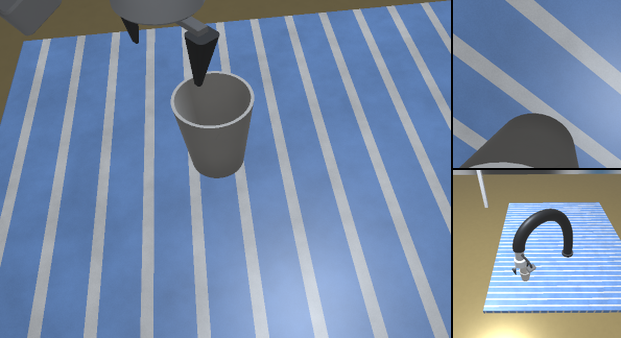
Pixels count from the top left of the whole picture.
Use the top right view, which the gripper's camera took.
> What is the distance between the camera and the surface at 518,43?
8.9 inches
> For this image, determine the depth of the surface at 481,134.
9.7 inches
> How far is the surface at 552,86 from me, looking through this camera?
9.0 inches
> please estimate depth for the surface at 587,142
9.4 inches
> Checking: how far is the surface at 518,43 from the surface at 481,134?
2.7 inches
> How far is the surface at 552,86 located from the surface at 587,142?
1.8 inches
